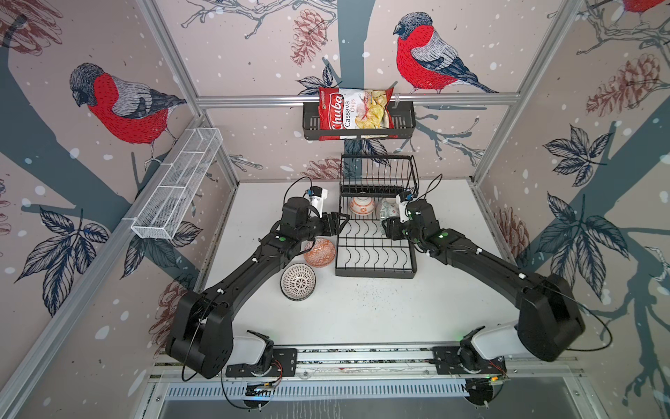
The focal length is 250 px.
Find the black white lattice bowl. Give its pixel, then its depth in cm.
(297, 281), 86.6 cm
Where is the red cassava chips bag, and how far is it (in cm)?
(339, 109), 88.2 cm
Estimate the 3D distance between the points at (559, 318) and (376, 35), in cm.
87.4
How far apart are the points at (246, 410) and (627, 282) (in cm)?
101.2
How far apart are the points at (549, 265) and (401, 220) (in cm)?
53.2
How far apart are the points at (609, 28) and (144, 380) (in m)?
1.536
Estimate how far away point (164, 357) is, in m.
0.773
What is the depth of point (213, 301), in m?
0.439
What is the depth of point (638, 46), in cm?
56.5
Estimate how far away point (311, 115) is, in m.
0.959
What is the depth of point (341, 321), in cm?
82.0
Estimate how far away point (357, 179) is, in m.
1.193
